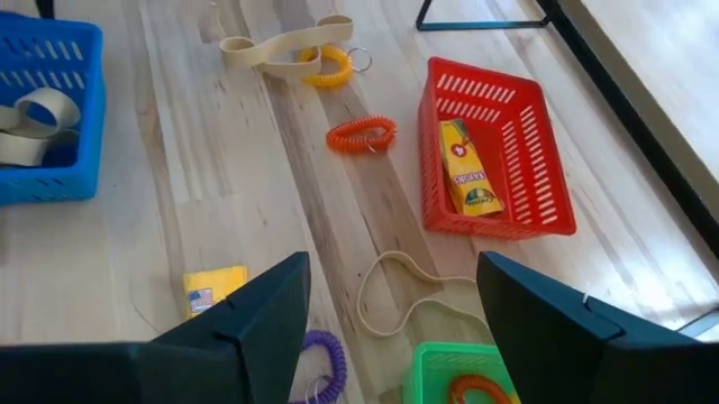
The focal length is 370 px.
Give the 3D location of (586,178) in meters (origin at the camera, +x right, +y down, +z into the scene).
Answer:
(0.234, -0.024, 0.384)

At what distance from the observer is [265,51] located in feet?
1.024

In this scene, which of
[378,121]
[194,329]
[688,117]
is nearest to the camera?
[194,329]

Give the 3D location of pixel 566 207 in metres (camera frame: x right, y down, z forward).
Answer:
(0.155, 0.004, 0.280)

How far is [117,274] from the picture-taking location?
230mm

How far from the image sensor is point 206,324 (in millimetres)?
63

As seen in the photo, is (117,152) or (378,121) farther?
(378,121)

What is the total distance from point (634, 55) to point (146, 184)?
341mm

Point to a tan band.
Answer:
(392, 297)

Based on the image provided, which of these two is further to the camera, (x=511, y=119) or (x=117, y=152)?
(x=511, y=119)

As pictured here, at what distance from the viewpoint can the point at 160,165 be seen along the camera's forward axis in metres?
0.268

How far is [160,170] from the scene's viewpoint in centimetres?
26.6

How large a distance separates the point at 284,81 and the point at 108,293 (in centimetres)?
21.7

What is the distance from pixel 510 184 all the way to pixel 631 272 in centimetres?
14.5

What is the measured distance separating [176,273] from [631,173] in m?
0.463

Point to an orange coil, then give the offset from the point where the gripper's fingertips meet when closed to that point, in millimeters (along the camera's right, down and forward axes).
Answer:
(362, 136), offset (-14, -77, 214)

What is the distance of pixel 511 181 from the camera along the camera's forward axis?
340 mm

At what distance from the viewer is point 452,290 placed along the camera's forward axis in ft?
0.938

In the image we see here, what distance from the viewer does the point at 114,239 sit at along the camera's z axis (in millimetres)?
238
